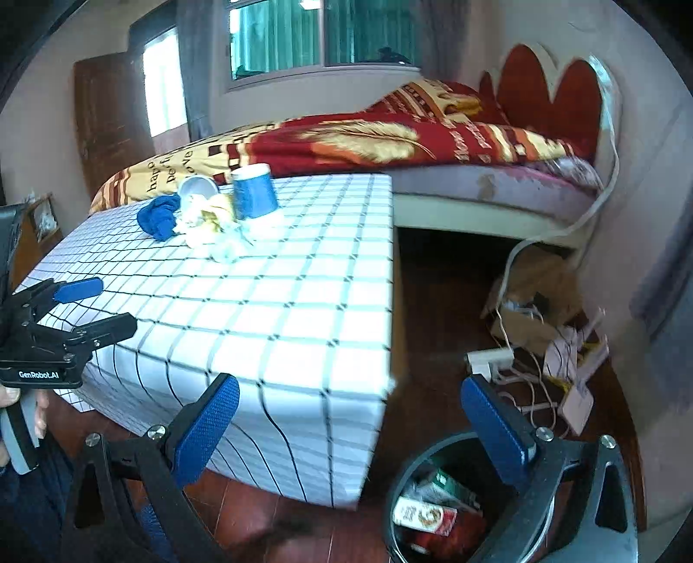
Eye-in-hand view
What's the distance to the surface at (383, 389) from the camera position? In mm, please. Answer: Roughly 162 millimeters.
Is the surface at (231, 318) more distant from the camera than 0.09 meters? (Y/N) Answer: Y.
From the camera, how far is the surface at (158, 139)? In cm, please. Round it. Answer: Roughly 205 centimeters.
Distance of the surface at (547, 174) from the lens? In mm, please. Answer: Roughly 539 millimeters.
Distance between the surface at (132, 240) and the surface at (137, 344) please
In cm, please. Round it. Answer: Roughly 36 centimeters.
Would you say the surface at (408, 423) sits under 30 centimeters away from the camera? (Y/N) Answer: N.
